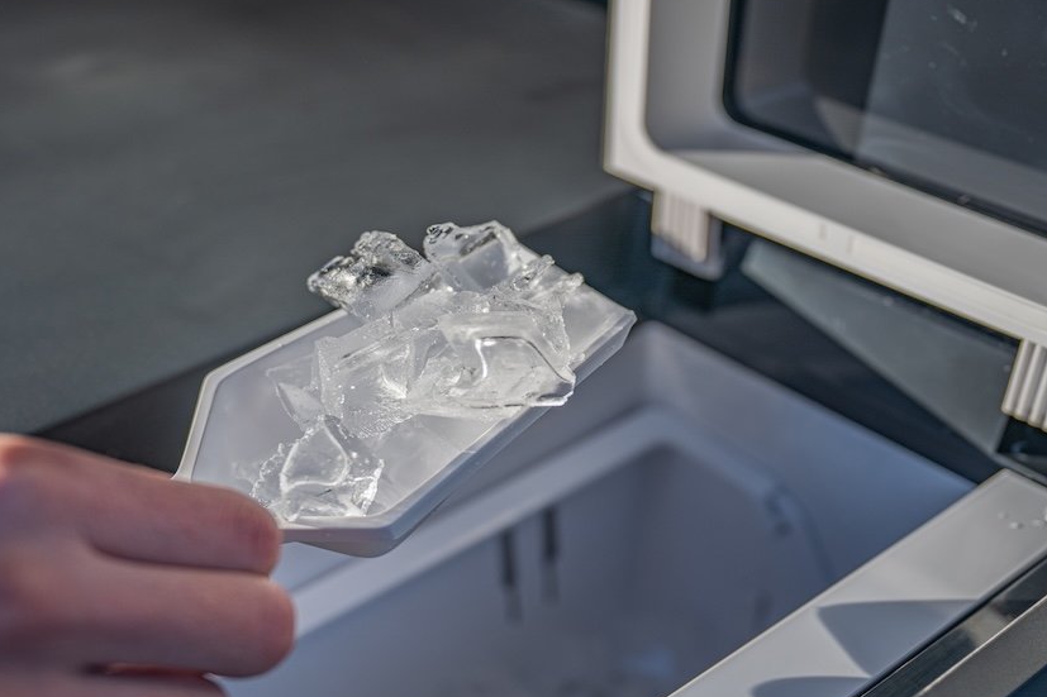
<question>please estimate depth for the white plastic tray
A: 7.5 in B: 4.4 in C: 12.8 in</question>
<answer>C</answer>
